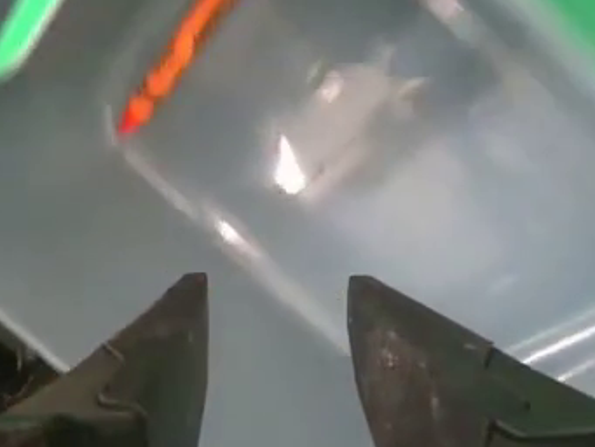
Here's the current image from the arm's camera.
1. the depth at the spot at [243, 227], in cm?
Roughly 21.0 centimetres from the viewpoint.
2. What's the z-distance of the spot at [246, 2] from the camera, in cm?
Maybe 16.9 centimetres.
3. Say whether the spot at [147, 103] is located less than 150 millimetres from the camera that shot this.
No
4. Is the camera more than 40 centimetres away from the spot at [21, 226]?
No
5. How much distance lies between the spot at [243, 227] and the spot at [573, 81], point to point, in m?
Estimated: 0.114 metres.
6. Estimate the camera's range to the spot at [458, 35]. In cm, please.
16.4 centimetres from the camera.
